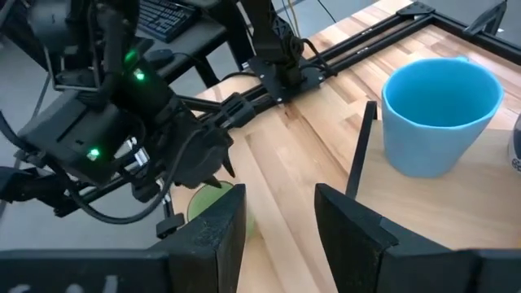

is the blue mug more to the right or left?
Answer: Right
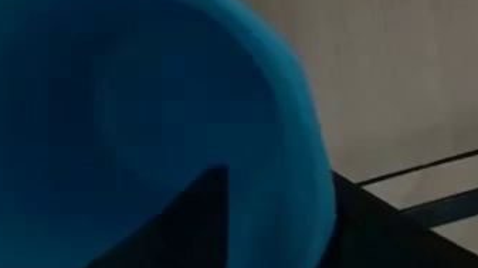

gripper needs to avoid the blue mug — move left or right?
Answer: Right
